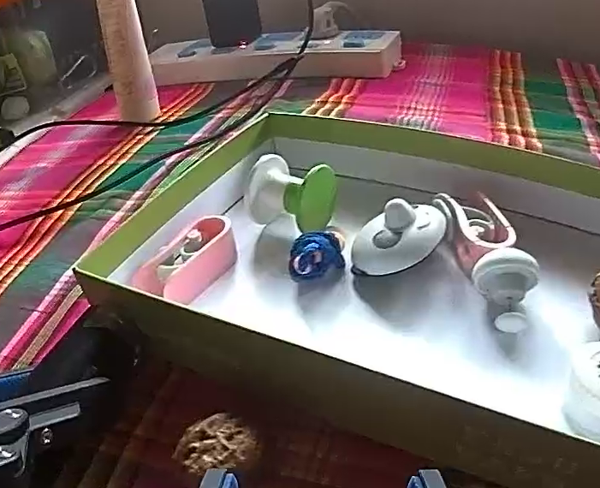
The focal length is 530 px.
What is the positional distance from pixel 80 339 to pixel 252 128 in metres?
0.151

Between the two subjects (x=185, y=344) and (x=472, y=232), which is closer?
(x=185, y=344)

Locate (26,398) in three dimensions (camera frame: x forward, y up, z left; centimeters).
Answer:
(14.1, -4.4, 8.5)

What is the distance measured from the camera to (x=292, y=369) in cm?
15.3

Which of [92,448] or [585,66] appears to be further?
[585,66]

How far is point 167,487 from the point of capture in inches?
5.99

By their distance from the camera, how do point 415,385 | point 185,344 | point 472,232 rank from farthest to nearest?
point 472,232
point 185,344
point 415,385

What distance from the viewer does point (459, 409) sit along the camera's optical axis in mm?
125

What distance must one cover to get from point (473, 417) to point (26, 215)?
1.018 feet

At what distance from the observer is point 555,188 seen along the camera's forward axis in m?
0.225

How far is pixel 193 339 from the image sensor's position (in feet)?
0.568

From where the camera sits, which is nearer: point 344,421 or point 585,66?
point 344,421

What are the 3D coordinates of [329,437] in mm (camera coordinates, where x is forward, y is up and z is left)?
(160, -61, -9)

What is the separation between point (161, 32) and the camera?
642 mm

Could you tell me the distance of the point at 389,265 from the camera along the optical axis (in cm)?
20.2

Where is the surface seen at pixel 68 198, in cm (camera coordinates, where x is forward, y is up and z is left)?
(32.7, 3.6, 15.3)

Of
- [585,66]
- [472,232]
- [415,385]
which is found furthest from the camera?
[585,66]

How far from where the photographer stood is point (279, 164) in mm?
253

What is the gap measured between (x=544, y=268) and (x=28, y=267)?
0.873 ft

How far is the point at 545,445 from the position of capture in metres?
0.115

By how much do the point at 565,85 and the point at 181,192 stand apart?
0.348 metres

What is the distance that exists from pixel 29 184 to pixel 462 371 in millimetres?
336

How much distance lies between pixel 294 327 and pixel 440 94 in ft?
0.871
